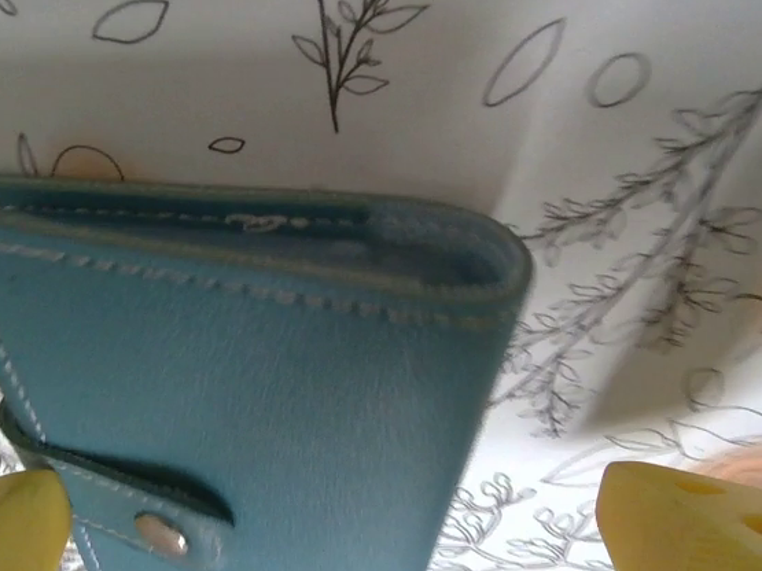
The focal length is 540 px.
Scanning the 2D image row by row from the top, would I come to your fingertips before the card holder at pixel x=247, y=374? no
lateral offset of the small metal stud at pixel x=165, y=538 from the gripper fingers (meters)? left: 0.028
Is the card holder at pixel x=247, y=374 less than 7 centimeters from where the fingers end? yes
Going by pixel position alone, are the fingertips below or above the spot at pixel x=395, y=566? above
